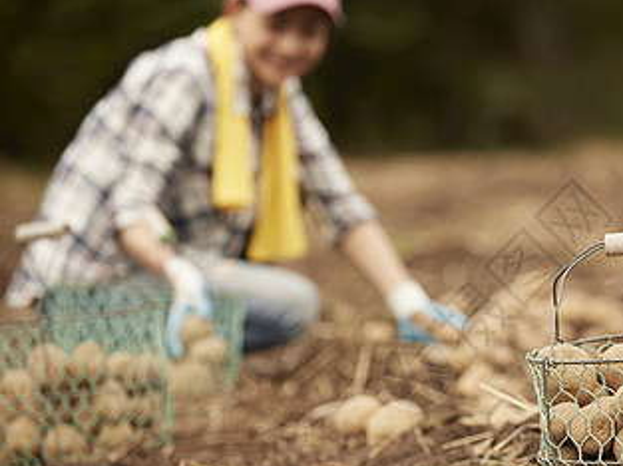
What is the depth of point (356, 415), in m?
3.58
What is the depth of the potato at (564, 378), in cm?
304.3
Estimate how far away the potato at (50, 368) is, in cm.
353.9
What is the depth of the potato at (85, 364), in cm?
355.3
